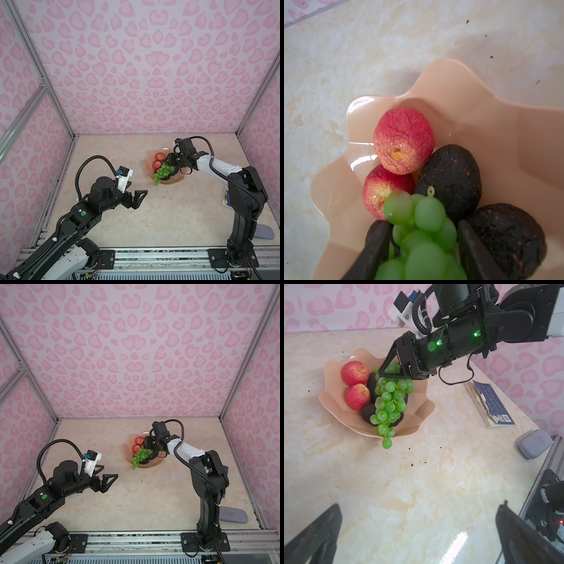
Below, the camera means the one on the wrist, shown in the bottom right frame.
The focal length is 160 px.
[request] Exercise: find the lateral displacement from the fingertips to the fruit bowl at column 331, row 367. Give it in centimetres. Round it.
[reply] Should be 18 cm left.
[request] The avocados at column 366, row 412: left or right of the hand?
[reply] That's left.
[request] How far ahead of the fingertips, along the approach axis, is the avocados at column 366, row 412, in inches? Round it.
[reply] The avocados at column 366, row 412 is 9 in ahead.
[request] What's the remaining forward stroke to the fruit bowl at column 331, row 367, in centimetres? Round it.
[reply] 30 cm more.
